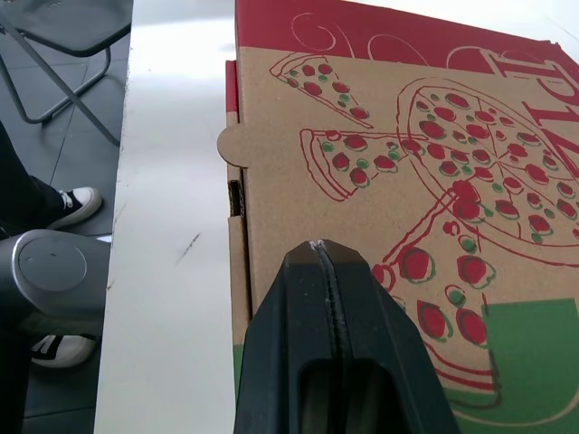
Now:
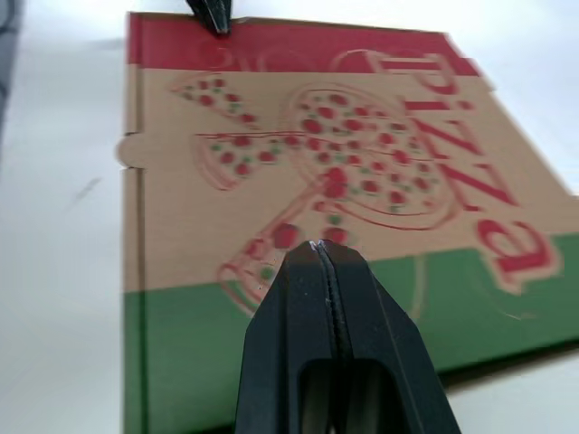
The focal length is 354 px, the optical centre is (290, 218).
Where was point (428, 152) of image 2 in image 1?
[566, 170]
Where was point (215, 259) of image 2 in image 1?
hidden
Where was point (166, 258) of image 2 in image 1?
hidden
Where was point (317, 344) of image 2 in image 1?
on the gripper
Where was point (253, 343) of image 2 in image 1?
on the gripper
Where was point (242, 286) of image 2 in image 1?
hidden
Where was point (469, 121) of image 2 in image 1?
out of view
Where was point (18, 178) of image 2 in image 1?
[129, 202]
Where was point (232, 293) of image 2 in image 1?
hidden
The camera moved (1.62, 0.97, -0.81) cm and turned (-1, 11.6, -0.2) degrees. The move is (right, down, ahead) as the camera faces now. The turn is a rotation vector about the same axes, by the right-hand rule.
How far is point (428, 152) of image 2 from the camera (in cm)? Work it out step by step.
Match in image 1: (566, 170)
Lens distortion: too large to triangulate
Depth by eye ≈ 18.2 cm
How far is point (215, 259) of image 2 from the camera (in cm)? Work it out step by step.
Match in image 1: hidden, so can't triangulate
Depth by eye ≈ 12.1 cm
